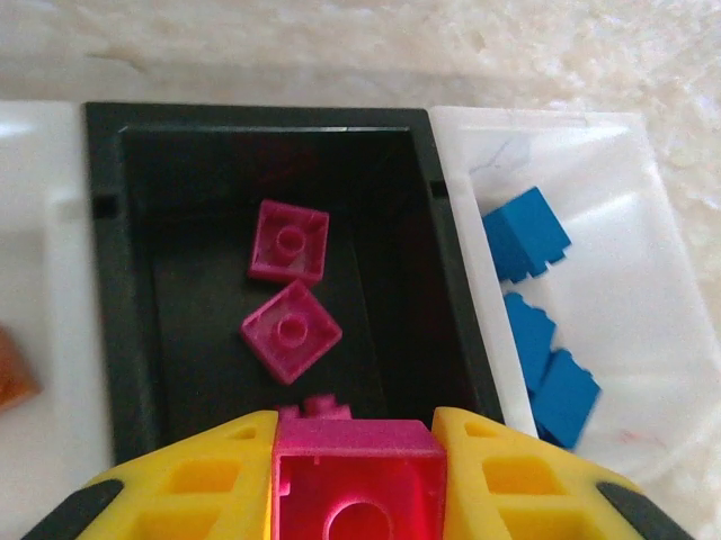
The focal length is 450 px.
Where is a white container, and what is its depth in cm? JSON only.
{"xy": [631, 270], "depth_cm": 22.0}
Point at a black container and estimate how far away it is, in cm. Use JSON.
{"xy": [104, 281], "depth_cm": 12.2}
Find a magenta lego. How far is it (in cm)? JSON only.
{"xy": [338, 464], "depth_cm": 7.0}
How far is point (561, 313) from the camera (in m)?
0.264
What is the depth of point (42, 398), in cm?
17.5
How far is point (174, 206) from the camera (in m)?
0.193
